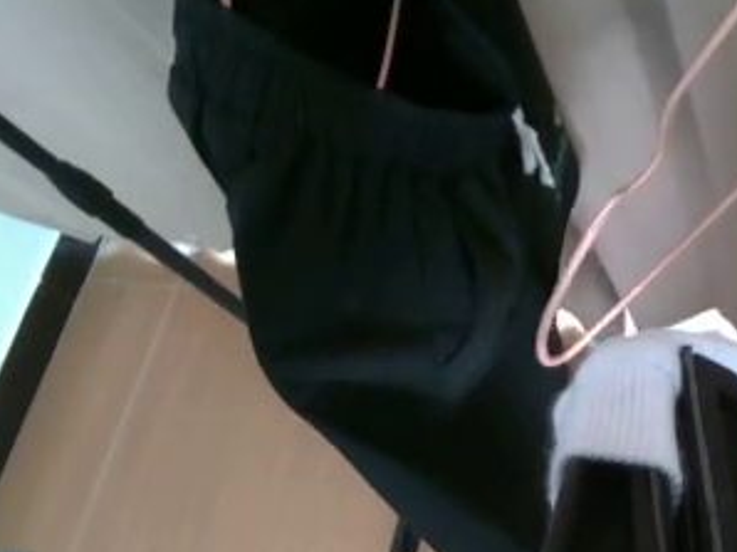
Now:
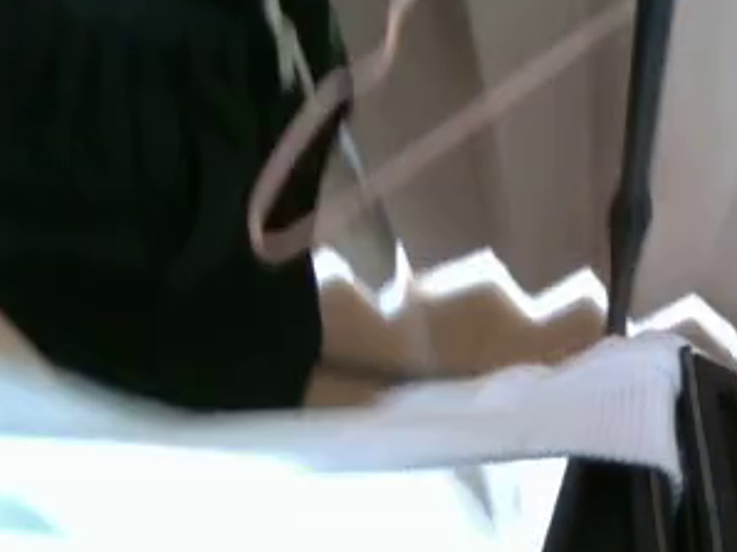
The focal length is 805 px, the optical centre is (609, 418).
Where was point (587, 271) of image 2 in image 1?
out of view
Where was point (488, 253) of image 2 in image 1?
[714, 314]
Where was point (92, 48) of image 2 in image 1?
[382, 187]
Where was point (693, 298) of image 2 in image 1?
out of view
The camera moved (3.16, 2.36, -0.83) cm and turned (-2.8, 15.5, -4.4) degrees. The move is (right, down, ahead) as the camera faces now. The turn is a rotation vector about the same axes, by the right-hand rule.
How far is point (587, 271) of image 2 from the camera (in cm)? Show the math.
In image 1: out of view, so can't triangulate
Estimated depth: about 135.3 cm
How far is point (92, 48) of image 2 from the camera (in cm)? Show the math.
In image 1: (382, 187)
Lens distortion: too large to triangulate
Estimated depth: about 39.9 cm
